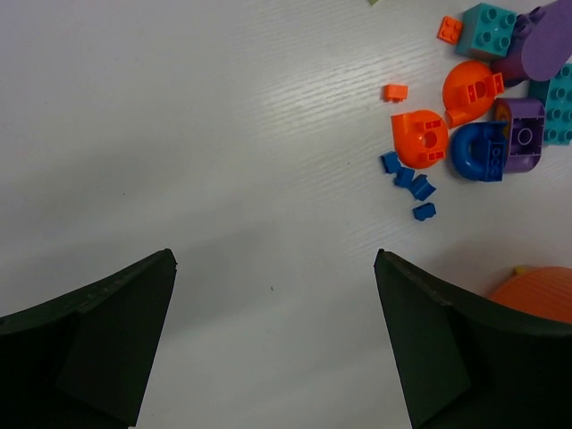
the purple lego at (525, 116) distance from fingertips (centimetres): 24.9
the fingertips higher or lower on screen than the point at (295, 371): higher
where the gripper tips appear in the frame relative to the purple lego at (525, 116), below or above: below
